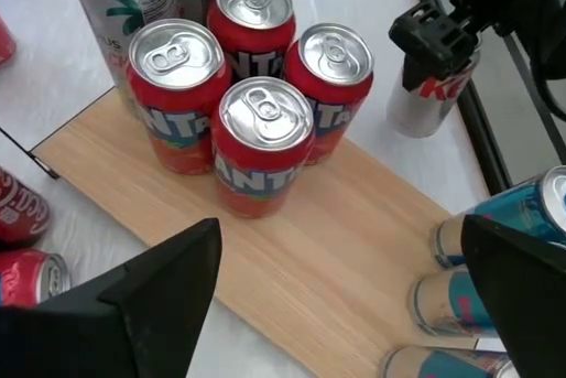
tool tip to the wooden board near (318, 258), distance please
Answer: 21.8 centimeters
